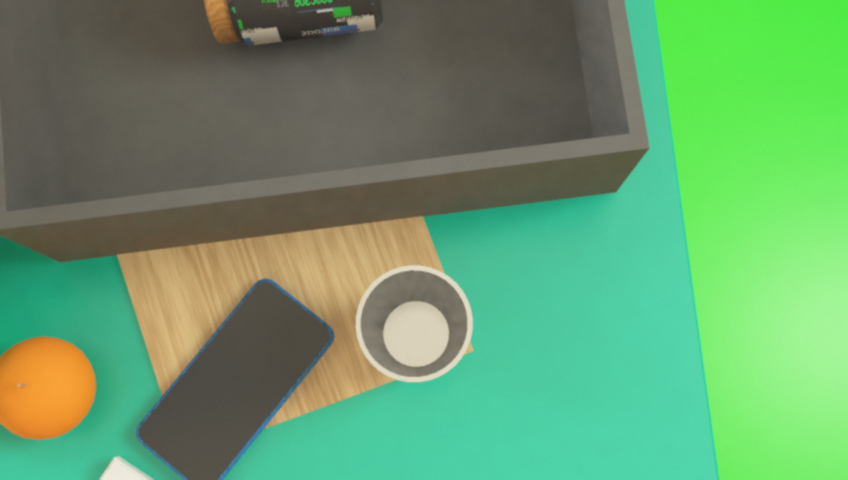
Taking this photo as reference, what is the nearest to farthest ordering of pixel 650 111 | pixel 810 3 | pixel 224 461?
pixel 224 461, pixel 650 111, pixel 810 3

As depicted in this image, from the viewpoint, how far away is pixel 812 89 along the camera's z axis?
1695 mm

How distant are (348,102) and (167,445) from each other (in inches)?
10.72

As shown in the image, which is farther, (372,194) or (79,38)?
(79,38)

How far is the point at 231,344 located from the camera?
0.727 m

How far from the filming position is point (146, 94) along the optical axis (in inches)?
30.22

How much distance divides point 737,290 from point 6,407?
1226 millimetres

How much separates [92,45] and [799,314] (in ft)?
3.993

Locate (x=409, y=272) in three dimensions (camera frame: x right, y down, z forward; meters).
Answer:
(-0.009, 0.021, 0.671)

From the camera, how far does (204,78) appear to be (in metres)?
0.769

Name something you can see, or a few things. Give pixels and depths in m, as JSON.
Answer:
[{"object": "cup", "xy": [414, 323], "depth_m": 0.732}]

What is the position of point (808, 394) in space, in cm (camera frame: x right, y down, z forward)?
(58.8, 23.6, 160.8)

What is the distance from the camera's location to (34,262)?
29.49 inches

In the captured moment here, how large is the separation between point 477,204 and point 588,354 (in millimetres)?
130

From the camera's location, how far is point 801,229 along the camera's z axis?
1.654 meters

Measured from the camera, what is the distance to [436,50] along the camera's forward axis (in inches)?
30.37

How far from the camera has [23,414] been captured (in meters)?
0.672

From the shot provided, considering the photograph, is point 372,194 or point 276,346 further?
point 276,346
